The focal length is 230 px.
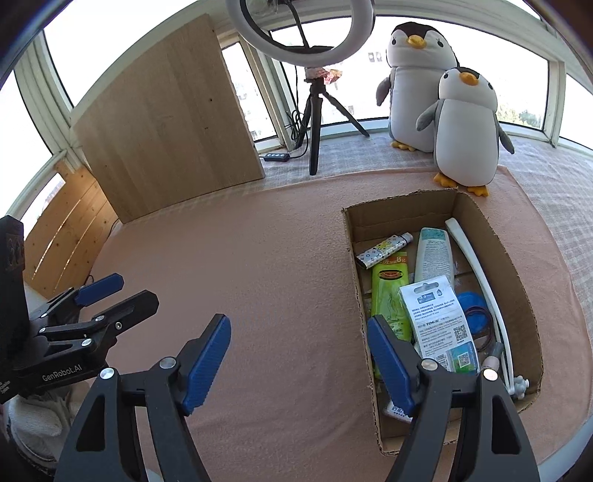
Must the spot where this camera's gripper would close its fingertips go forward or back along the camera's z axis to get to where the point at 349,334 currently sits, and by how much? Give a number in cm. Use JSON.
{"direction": "forward", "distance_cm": 10.9}

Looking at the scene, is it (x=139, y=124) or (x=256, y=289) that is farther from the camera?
(x=139, y=124)

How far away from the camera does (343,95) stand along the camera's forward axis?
1.446 ft

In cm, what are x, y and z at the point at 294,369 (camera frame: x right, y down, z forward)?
(-0.3, 12.3, 23.1)

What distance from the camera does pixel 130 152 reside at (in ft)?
1.431

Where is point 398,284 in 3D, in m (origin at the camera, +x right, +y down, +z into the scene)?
(0.110, 0.030, 0.231)

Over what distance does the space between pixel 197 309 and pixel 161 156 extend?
39.4 centimetres

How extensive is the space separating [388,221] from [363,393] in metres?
0.208

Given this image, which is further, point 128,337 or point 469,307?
point 128,337

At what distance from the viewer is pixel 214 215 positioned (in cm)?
44.9

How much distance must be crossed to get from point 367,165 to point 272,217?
21.6 centimetres

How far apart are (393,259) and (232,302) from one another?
0.220m

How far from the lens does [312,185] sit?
1.347 feet

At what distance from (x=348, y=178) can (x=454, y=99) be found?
245 mm

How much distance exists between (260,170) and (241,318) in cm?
32.2

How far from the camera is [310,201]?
38.5 centimetres

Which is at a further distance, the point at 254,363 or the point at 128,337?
the point at 128,337

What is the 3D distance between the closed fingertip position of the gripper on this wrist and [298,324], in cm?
13.9

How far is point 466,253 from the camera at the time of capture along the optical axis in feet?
0.716

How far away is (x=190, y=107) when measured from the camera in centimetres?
36.5

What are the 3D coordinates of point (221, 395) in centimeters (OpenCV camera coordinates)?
(-9.3, 16.7, 23.0)

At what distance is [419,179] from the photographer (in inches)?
13.69

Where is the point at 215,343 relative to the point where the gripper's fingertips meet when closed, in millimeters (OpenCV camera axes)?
(-37, 1, -39)

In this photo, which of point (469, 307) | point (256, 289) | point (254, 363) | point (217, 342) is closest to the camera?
point (217, 342)

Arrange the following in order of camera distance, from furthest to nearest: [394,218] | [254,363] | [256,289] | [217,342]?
1. [256,289]
2. [394,218]
3. [254,363]
4. [217,342]

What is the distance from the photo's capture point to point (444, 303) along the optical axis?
0.607ft

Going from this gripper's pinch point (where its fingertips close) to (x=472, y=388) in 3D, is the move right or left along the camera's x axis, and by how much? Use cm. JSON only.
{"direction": "right", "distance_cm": 6.3}
